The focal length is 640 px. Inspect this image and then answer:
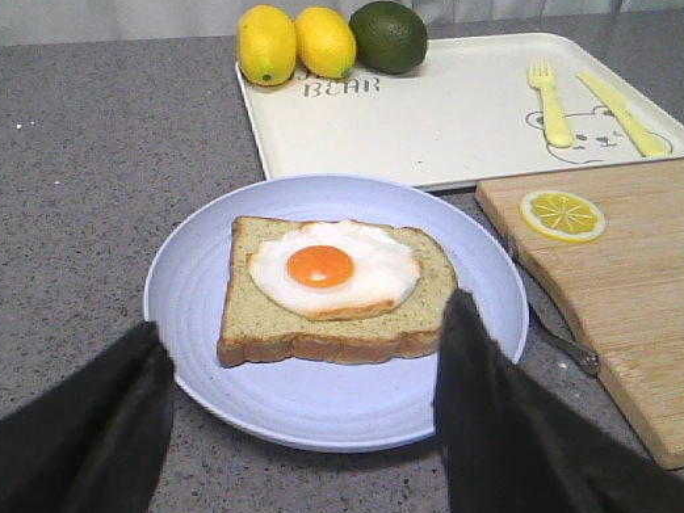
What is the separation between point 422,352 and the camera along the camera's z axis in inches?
14.85

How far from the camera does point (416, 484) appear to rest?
32.8 centimetres

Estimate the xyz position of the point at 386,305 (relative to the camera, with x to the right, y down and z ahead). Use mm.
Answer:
(26, 28, 374)

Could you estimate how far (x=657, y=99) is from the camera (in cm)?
65.8

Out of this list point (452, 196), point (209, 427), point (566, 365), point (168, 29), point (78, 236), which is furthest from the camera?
point (168, 29)

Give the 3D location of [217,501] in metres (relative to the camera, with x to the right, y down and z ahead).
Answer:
(-0.060, 0.118, 0.315)

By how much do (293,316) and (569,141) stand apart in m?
0.331

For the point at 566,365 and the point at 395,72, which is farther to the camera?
the point at 395,72

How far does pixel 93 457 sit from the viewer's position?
3.22 inches

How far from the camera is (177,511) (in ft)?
1.018

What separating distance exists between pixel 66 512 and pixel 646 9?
96.4 cm

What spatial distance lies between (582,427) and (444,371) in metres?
0.034

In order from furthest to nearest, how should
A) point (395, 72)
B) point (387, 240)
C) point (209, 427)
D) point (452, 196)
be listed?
point (395, 72) → point (452, 196) → point (387, 240) → point (209, 427)

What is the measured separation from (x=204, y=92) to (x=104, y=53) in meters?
0.149

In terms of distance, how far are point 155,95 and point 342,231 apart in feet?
1.013

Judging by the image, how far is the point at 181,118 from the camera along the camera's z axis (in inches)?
23.22

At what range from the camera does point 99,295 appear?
16.29 inches

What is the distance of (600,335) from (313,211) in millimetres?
205

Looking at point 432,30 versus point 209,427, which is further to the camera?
point 432,30

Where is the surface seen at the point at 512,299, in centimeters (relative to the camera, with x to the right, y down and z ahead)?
(10.1, 2.5, 38.9)

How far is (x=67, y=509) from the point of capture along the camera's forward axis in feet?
0.249

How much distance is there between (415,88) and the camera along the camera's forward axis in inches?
25.52
